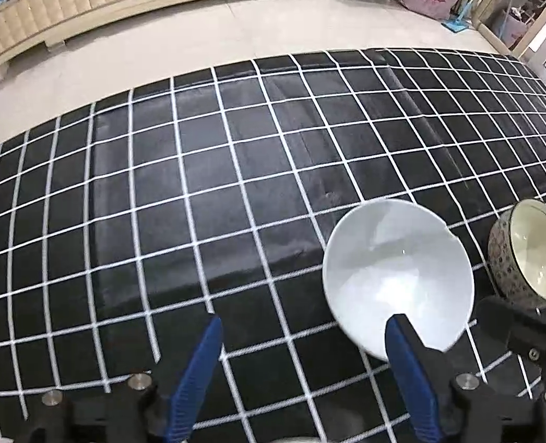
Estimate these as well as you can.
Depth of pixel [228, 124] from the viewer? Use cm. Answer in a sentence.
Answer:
The z-distance from the camera to pixel [228, 124] is 31.4 centimetres.
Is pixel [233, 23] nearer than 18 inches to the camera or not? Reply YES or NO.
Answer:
NO.
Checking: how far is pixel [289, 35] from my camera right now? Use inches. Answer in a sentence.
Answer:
Relative to the camera, pixel [289, 35] sits at a depth of 42.9 inches.
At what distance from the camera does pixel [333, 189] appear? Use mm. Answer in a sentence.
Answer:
The estimated depth of pixel [333, 189] from the camera is 286 millimetres.
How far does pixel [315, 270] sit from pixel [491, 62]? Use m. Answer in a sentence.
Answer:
As the crow flies, pixel [491, 62] to pixel [315, 270] is 0.518 metres.
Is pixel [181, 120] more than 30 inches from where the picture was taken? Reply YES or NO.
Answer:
NO.
